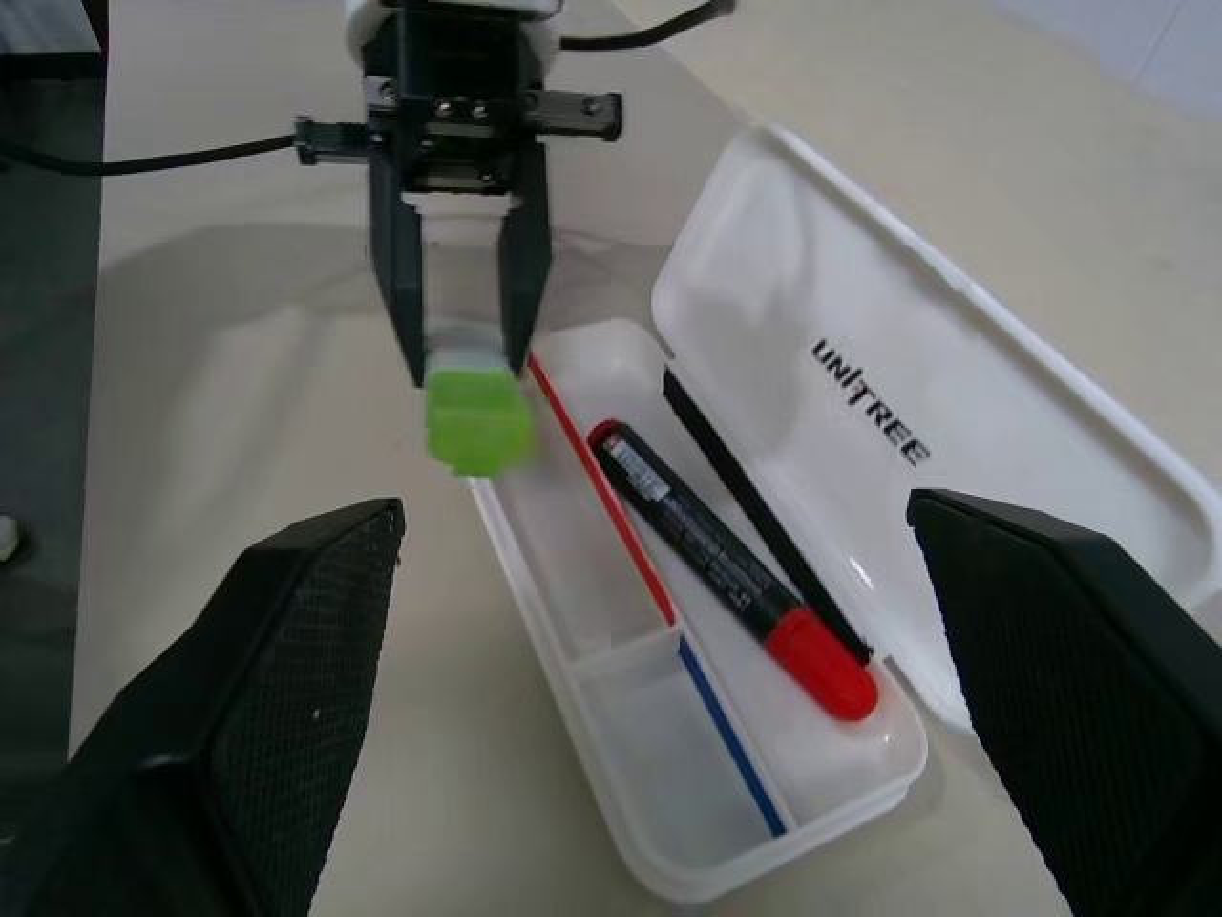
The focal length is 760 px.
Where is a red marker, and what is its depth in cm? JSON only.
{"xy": [791, 631], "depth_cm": 21.3}
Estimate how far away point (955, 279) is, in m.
0.195
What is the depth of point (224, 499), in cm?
24.2
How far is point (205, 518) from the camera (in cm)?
23.6
